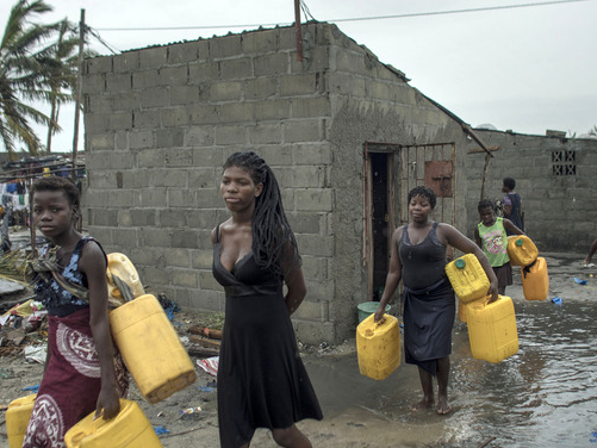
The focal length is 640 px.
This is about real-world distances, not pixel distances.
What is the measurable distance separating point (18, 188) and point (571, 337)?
2022cm

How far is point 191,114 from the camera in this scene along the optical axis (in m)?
7.08

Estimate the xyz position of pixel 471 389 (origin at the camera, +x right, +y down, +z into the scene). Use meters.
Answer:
(1.39, 1.32, 5.01)

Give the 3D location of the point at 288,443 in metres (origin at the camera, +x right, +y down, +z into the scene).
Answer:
(-0.04, 0.98, 2.79)

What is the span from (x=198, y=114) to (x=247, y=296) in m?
4.62

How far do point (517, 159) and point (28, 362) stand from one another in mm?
11265

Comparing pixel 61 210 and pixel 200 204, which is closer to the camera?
pixel 61 210

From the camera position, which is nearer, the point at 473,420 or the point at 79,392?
the point at 79,392

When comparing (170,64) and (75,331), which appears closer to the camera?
(75,331)

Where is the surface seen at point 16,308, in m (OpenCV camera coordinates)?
(-3.35, 1.00, 7.66)

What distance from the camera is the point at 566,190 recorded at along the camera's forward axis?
45.0ft

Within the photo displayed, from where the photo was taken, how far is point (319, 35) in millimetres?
6108

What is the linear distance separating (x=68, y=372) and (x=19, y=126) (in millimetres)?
23098

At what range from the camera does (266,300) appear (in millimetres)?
2749

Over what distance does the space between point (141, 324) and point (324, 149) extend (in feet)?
12.4

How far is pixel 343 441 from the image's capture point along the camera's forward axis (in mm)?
4027

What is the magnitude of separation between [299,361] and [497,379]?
9.72 feet

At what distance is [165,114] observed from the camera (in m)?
7.28

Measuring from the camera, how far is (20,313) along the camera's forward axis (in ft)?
24.6

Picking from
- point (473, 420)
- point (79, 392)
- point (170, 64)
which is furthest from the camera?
point (170, 64)

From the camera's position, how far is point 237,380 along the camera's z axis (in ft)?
8.88

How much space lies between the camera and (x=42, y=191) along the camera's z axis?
271 centimetres

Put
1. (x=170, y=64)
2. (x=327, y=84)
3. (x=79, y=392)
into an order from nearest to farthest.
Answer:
(x=79, y=392), (x=327, y=84), (x=170, y=64)
